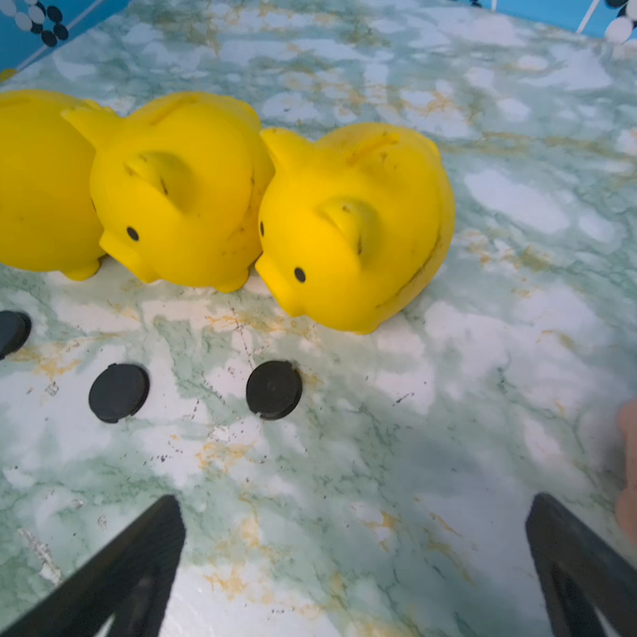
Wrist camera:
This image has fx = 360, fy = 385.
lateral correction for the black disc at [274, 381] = left
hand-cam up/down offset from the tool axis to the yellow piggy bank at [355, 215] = up by 5 cm
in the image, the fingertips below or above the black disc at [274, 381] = below
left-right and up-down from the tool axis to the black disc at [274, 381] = left by 5 cm; down by 5 cm
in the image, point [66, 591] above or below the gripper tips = below
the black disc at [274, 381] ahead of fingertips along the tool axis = 12 cm
